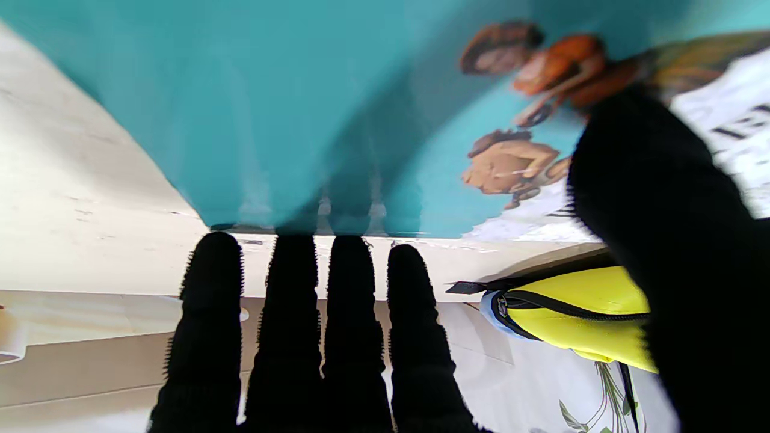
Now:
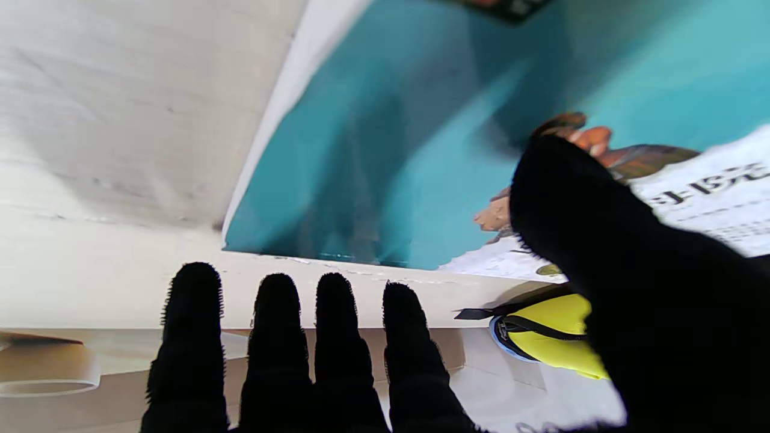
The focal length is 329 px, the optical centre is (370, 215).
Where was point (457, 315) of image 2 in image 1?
[449, 288]
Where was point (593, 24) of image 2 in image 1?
out of view
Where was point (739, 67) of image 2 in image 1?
out of view
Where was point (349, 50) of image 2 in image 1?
out of view
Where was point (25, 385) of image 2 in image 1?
out of view
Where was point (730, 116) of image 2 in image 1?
out of view
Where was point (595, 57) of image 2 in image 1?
out of view
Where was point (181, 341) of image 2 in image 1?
on the gripper
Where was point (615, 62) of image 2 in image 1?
out of view
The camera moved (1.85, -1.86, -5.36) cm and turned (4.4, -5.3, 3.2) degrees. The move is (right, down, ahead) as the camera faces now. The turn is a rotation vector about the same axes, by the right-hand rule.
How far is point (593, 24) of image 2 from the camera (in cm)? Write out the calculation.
In image 1: out of view, so can't triangulate
Estimated depth ~ 5.9 cm
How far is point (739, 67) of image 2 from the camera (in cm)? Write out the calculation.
In image 1: out of view, so can't triangulate
Estimated depth ~ 6.9 cm
